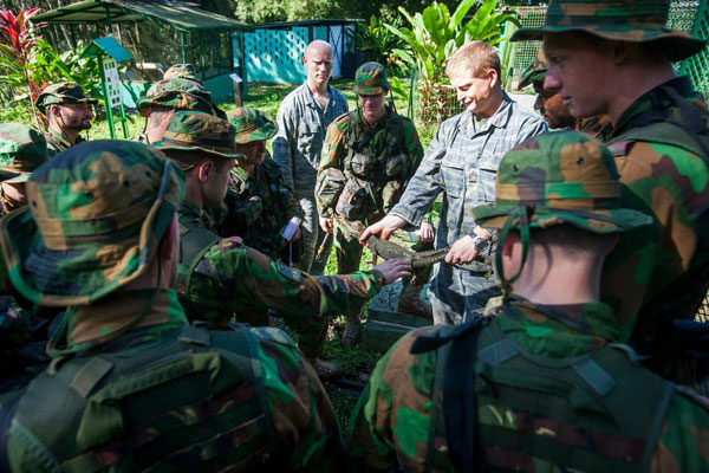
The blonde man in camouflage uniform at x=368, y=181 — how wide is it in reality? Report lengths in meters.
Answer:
Maybe 0.49 meters.
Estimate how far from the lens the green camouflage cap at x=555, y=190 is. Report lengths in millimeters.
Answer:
It's roughly 1260 millimeters from the lens.
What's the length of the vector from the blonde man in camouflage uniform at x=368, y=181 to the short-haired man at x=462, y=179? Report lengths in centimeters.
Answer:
It's about 77 centimeters.
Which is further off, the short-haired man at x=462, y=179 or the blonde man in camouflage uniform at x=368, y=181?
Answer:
the blonde man in camouflage uniform
